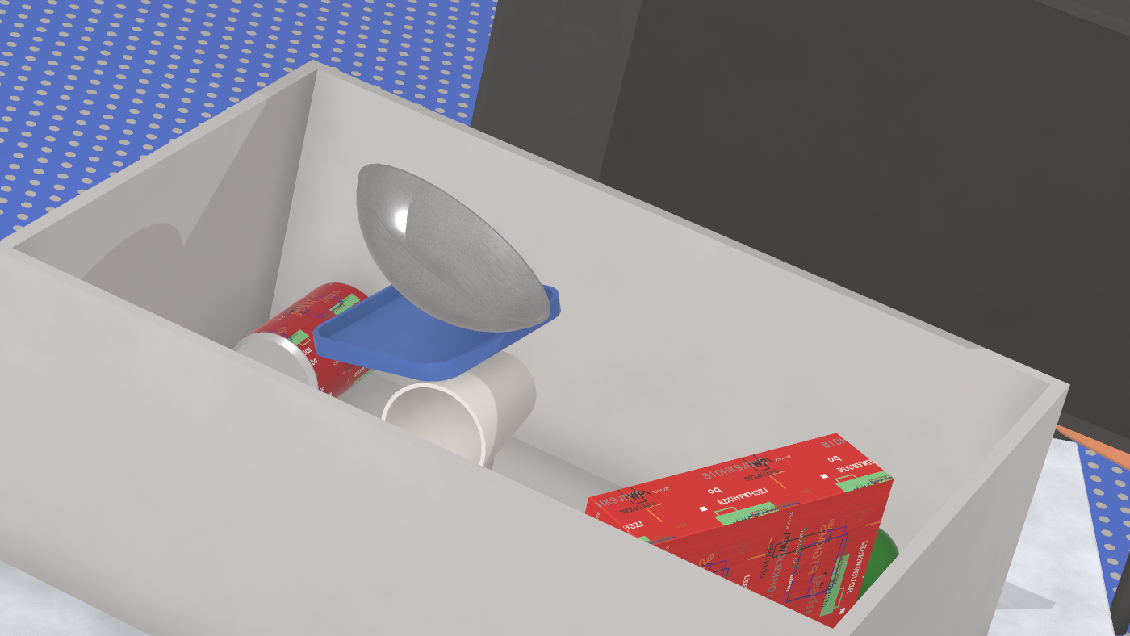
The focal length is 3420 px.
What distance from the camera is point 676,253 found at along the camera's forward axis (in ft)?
7.825

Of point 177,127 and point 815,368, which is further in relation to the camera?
point 177,127

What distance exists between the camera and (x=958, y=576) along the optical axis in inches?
86.92

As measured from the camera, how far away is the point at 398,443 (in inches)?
81.08

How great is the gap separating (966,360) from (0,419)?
645 millimetres

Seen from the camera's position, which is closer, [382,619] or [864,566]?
[382,619]

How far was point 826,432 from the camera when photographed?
7.816 feet

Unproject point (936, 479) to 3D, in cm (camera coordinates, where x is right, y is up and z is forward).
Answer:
(25.6, -11.1, 235.5)

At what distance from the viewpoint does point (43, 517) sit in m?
2.213

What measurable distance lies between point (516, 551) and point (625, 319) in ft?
1.335

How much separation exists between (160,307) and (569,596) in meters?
0.481

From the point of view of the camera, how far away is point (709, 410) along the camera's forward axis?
7.939 feet

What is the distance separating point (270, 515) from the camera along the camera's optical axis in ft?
6.972

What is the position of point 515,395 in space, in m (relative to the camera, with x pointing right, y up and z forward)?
(-0.034, -0.053, 2.339)

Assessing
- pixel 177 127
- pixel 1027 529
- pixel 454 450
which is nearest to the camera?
pixel 454 450

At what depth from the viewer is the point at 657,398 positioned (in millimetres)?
2436

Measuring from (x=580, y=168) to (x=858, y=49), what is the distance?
182.4 cm
